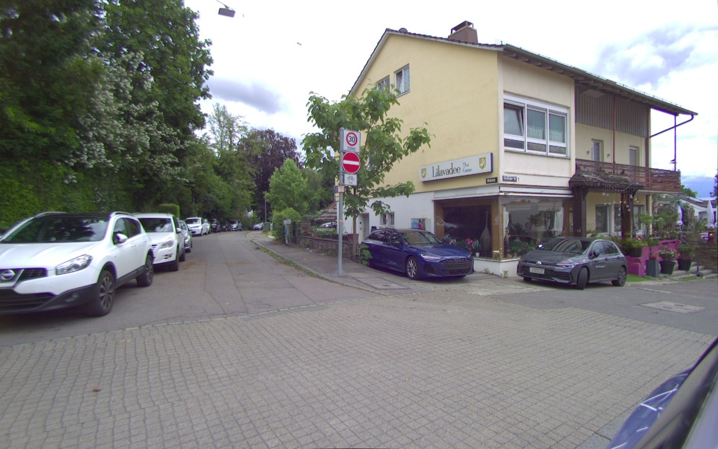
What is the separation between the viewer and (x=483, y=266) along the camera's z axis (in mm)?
12746

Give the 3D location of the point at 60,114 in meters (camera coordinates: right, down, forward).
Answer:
(-6.79, -2.35, 8.56)

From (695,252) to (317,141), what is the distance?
60.2 ft

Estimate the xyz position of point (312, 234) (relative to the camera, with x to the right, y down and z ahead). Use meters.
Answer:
(-2.00, 0.65, 17.93)

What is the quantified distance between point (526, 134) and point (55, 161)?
552 inches

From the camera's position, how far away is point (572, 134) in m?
14.2

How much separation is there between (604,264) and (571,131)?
5639 millimetres

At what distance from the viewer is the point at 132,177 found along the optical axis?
1287 cm

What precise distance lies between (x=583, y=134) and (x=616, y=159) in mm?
3177

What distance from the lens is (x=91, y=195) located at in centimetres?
1065

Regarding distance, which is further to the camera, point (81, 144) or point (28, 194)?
point (81, 144)

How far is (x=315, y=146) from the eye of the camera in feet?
39.1

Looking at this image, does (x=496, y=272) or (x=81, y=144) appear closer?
(x=81, y=144)

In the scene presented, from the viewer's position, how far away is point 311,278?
9764mm

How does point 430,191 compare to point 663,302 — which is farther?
point 430,191

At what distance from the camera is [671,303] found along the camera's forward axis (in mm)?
8488

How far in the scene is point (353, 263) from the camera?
12.2 metres

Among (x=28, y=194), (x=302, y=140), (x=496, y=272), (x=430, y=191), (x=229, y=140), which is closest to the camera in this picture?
(x=28, y=194)

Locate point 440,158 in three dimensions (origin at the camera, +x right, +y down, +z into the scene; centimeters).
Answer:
(333, -231, 1430)

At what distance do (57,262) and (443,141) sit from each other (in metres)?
12.3

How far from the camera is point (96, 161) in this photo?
1055cm

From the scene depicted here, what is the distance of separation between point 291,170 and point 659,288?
38.6 meters

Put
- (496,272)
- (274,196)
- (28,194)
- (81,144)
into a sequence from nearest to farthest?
(28,194)
(81,144)
(496,272)
(274,196)
